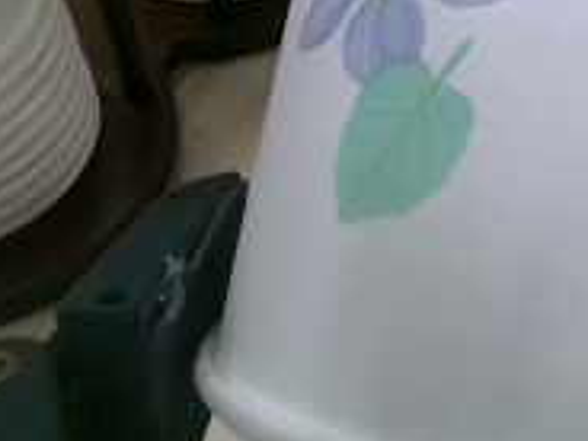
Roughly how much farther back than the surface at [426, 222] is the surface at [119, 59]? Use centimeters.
12.8 cm

